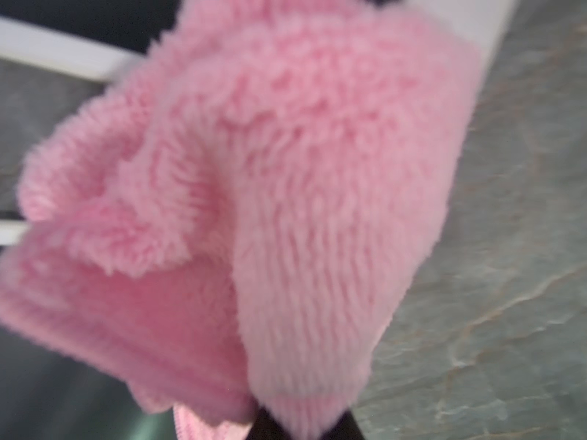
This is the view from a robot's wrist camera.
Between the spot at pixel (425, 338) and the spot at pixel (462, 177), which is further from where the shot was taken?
spot at pixel (425, 338)
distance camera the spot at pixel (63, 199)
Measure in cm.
7.2
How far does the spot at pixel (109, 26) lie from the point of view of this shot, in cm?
6.2
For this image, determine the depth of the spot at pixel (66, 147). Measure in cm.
6.9
